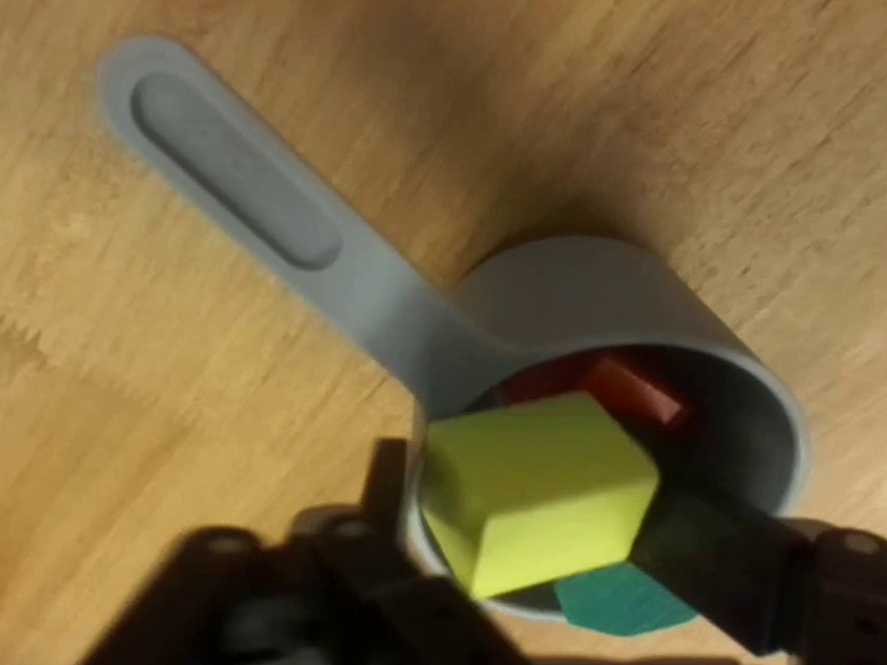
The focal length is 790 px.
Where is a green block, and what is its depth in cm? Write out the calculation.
Position in the image: (541, 478)
Opposite edges: (425, 518), (653, 461)
Span in pixels = sqrt((653 - 425)^2 + (518 - 461)^2) = 235 px
Real span ≈ 4.5 cm
Depth = focal length * real span / span in pixels = 790 * 4.5 / 235 = 15.1 cm
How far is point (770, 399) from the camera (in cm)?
16.5
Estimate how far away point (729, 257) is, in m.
0.204
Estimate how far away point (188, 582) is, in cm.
10.8
